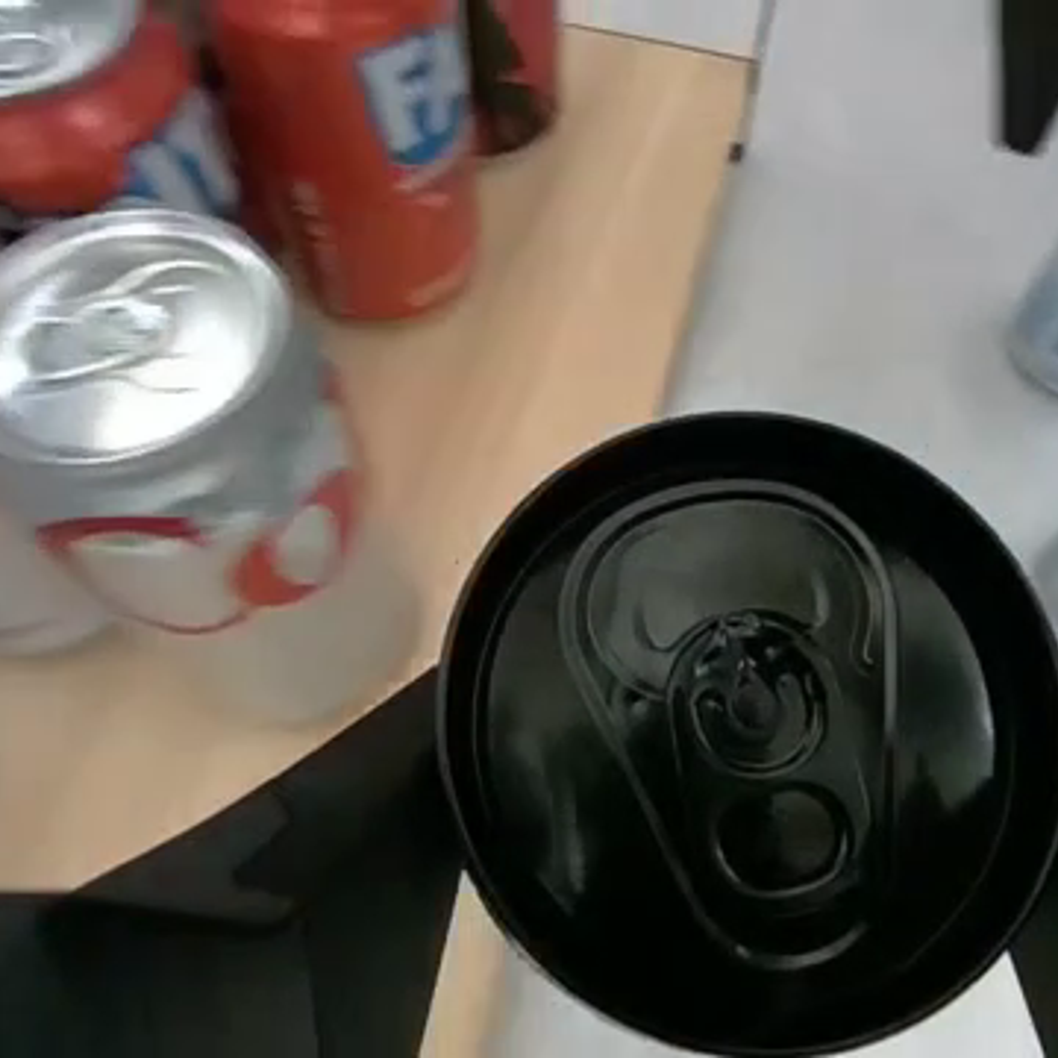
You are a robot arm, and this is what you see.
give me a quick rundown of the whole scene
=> A dark gripper is holding a can with a glossy black top in the lower right. On a light wood-look surface to the left are a silver can with red markings and several red cans, some with blue and white lettering. A pale grey surface runs along the right, with part of a bluish object at the edge.
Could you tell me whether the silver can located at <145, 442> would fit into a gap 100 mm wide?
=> Yes
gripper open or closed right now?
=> closed around the black-topped can
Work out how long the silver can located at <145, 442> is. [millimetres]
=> About 125 mm, I think.
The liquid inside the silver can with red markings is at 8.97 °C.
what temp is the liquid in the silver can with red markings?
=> It's at 8.97 °C.
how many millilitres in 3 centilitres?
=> 3 centilitres is 30 millilitres.
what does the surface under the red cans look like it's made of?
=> light wood or wood laminate
